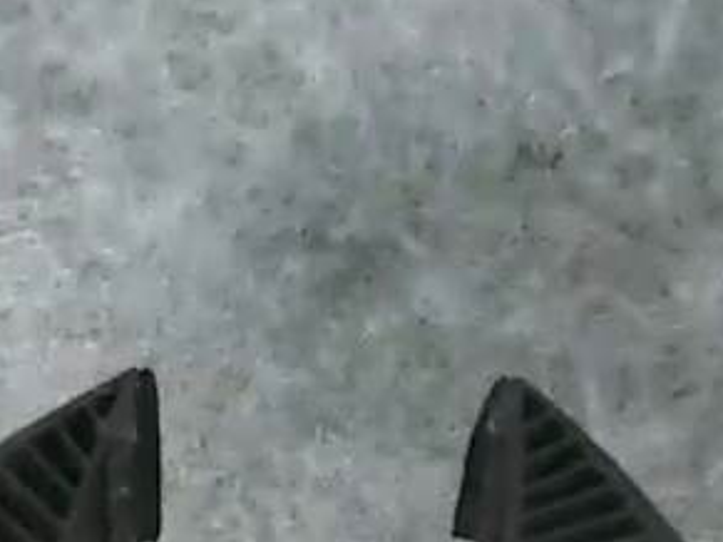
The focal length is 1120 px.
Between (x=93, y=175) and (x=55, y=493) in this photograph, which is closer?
(x=55, y=493)

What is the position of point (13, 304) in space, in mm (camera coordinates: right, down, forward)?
(-49, 5, 153)

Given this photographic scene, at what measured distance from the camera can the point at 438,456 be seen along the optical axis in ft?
0.546

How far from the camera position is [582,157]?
0.541 ft

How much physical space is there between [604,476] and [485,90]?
6.6cm

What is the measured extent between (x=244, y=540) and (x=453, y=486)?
0.031 metres

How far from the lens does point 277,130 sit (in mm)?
156

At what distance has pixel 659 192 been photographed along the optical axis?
0.168 m

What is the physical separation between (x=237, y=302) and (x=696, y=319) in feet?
0.222

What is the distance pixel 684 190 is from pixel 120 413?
3.59 inches

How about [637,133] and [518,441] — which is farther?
[637,133]

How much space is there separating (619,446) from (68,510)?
0.305ft

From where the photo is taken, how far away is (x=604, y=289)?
0.168 metres

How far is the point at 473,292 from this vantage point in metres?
0.164

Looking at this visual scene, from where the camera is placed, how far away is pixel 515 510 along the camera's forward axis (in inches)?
4.38

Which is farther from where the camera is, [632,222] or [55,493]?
[632,222]

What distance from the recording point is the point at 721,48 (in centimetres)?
16.6

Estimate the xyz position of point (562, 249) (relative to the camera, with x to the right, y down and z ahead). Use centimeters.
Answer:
(2.9, -0.3, 16.6)

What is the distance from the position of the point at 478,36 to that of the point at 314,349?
0.050 metres

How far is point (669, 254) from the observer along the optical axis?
16.9 cm

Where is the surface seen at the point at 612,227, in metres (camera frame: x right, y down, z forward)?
(0.036, -0.006, 0.167)
